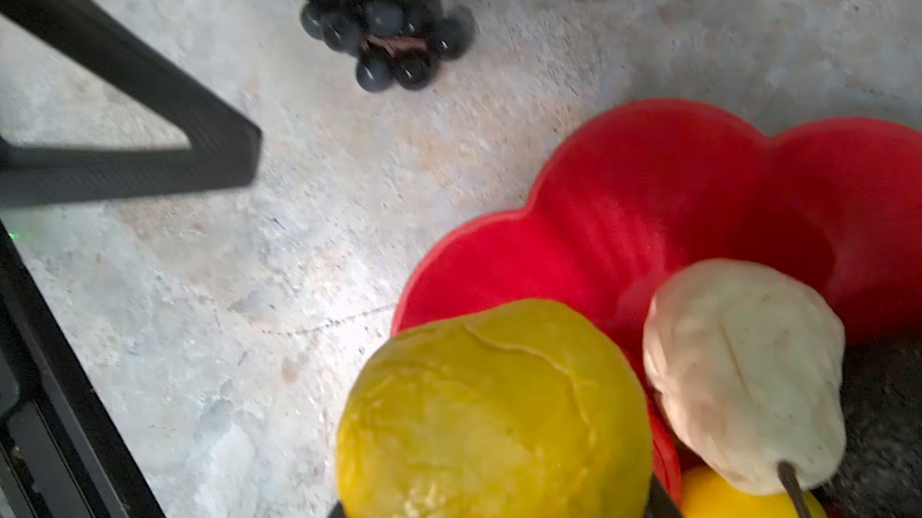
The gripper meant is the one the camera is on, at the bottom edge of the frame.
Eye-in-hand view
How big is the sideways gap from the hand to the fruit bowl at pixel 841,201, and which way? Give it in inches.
Right 4.9 inches

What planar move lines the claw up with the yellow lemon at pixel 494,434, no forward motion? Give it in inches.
Left 0.0 inches; up 1.2 inches

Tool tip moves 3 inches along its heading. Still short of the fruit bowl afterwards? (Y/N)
Y

